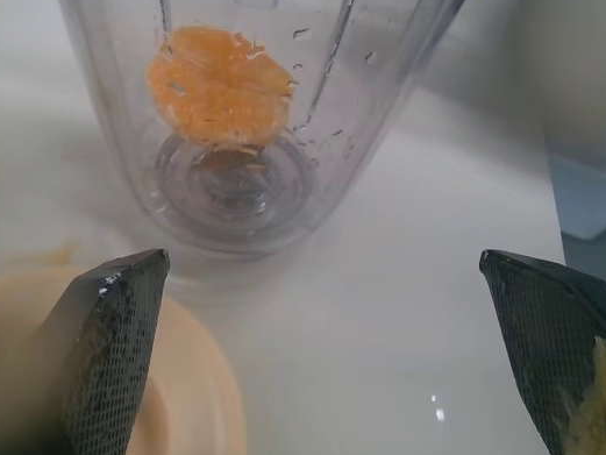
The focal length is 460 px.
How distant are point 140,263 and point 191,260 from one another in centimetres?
10.9

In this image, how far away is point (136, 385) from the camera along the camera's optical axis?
0.259 ft

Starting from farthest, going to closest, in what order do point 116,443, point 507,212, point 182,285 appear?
point 507,212
point 182,285
point 116,443

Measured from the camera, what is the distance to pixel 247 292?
0.189 meters

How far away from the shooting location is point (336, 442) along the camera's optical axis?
0.526 ft

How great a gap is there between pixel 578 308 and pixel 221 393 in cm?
12.2

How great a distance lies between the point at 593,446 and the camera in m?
0.066

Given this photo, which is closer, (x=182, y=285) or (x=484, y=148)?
(x=182, y=285)

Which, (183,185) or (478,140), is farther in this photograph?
(478,140)

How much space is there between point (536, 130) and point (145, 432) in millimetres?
299

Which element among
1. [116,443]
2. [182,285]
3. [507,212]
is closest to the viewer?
[116,443]

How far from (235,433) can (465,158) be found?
0.203 m

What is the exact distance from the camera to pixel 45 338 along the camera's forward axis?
6.0 centimetres

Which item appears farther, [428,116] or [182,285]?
[428,116]

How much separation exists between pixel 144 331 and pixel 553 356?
7.2 cm

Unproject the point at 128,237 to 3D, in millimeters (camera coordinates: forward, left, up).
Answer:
(193, 75, -4)

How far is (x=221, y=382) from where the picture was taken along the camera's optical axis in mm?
163

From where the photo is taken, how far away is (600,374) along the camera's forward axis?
0.216 feet

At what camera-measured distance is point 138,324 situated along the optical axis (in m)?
0.081

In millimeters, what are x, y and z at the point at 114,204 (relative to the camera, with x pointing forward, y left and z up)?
(202, 85, 10)

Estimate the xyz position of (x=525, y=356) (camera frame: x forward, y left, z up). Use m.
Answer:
(0.085, -0.041, -0.024)

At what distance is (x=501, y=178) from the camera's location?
27.3cm
